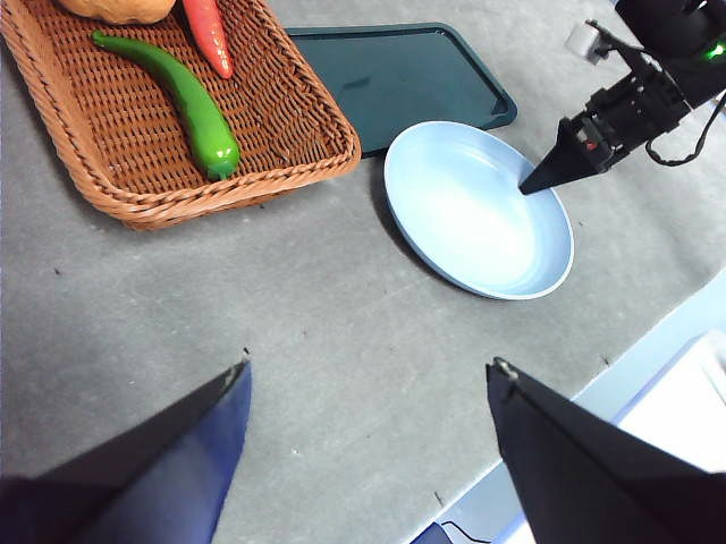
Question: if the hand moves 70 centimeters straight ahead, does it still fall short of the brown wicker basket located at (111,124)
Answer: No.

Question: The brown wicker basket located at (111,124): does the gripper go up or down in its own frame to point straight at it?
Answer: Up.

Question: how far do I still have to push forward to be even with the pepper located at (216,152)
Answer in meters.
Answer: 0.262 meters.

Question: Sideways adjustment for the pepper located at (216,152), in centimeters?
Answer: Left 10.9 centimeters.

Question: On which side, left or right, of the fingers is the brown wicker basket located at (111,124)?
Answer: Left.

